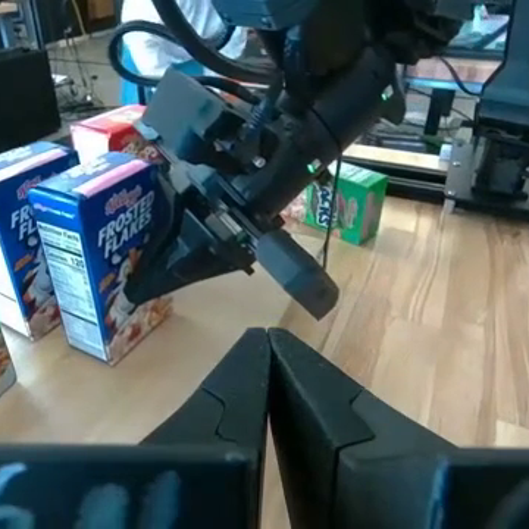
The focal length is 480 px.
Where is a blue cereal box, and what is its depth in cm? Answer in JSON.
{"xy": [99, 203], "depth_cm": 26.8}
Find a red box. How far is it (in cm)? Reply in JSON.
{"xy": [105, 134], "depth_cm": 35.8}
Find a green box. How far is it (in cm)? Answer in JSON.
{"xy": [363, 184], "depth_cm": 50.1}
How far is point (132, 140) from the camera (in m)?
0.378
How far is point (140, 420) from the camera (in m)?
0.283
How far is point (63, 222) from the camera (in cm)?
26.5
